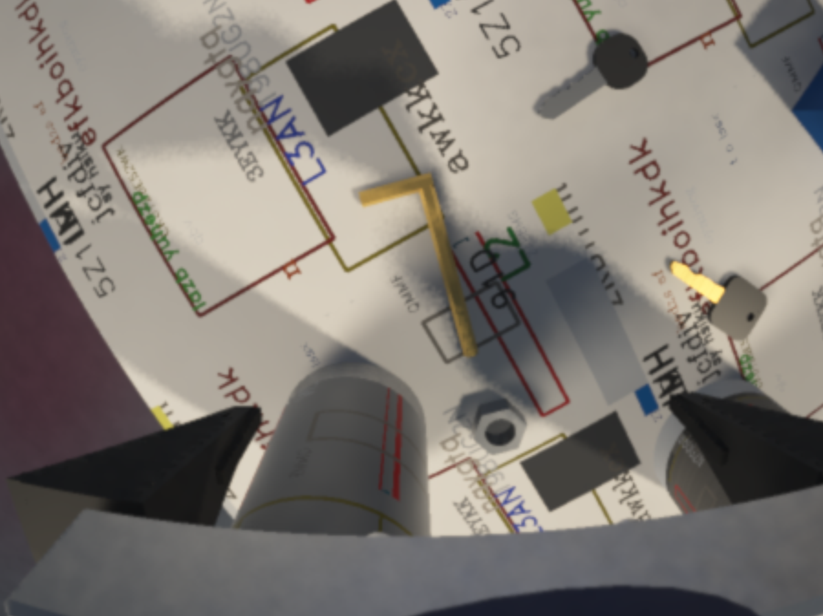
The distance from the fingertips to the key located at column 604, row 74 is 13.6 cm.
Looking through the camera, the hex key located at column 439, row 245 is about 21.5 cm away.
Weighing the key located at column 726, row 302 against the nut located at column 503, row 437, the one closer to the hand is the nut.
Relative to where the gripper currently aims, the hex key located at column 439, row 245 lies 0.6 cm left and 2.8 cm up.
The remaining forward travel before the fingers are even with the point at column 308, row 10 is 8.4 cm.
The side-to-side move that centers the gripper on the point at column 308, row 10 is 5.4 cm left.
